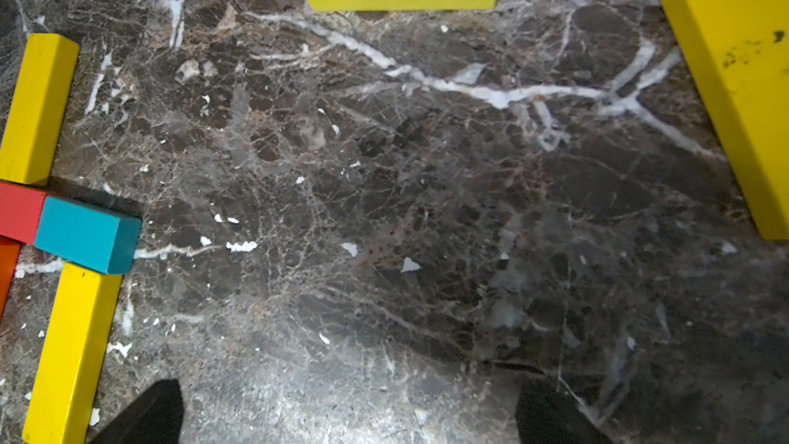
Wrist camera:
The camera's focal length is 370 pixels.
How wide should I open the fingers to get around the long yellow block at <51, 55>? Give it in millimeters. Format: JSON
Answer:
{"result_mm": 32}
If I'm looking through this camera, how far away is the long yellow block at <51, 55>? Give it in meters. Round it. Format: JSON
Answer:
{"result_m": 0.23}
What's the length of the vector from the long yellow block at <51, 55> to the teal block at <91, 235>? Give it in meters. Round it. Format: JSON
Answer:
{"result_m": 0.12}
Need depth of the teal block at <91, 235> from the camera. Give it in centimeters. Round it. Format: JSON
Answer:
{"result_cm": 20}
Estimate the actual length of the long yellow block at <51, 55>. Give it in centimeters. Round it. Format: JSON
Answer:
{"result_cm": 9}
